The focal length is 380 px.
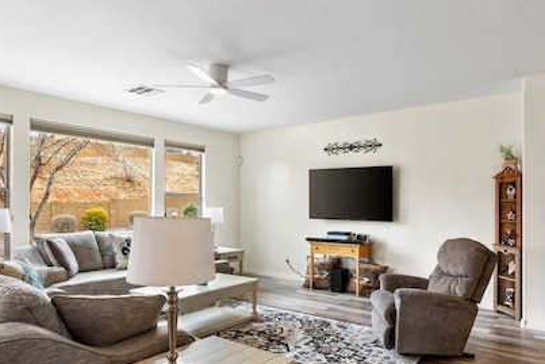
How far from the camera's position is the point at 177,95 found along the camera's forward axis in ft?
15.3

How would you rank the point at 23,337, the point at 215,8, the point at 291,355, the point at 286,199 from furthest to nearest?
the point at 286,199, the point at 291,355, the point at 215,8, the point at 23,337

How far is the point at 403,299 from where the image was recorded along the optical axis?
3.05m

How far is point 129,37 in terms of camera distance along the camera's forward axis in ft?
10.1

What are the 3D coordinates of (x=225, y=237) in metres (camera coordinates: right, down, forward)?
(-0.86, 1.02, 6.88)

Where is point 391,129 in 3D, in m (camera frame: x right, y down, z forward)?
(1.70, -0.75, 5.47)

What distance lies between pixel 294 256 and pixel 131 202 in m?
2.73

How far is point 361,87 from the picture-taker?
4.36 metres

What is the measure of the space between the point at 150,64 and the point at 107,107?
2027 millimetres

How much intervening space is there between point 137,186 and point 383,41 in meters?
4.10

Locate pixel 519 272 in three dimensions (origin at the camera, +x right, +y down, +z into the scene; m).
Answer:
(2.66, 0.98, 4.04)

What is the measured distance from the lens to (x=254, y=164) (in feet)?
23.2

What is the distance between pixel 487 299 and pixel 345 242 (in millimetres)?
1875

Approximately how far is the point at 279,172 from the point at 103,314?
5.16 m

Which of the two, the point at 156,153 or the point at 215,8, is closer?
the point at 215,8

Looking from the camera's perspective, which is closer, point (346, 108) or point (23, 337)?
point (23, 337)

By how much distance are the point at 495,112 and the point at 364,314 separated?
2897 mm

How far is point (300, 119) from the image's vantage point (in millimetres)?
6022

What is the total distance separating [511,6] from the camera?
2569 mm

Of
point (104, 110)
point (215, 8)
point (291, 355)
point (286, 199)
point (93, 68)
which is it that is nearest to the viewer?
point (215, 8)

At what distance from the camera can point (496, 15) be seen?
2.70 meters

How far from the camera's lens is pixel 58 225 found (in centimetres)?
489

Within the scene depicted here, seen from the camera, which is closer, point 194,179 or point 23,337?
point 23,337
